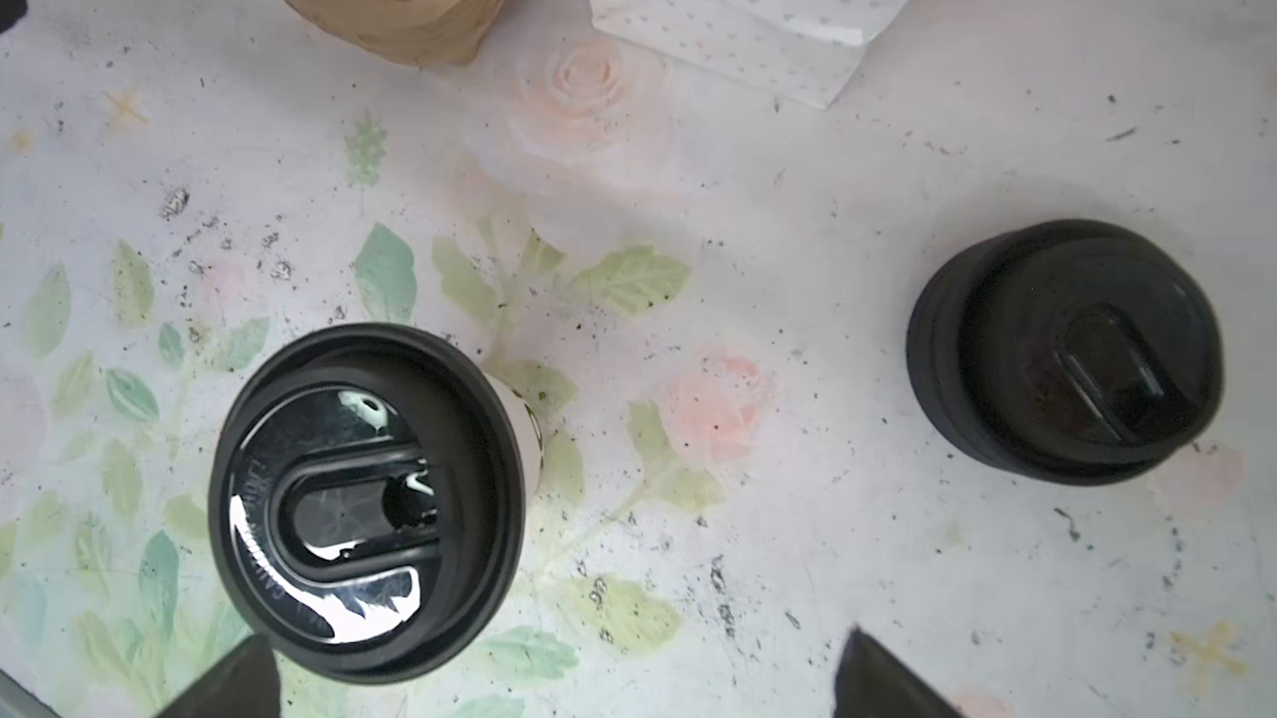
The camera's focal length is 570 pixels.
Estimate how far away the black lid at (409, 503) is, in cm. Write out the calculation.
Physical span: about 8.0 cm
Edges: (209, 503), (523, 503)
Span in the image = 523 - 209 = 314 px
Depth = focal length * physical span / span in the image = 570 * 8.0 / 314 = 14.5 cm
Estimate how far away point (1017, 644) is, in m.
0.224
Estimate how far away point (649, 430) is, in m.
0.251
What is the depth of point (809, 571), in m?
0.237
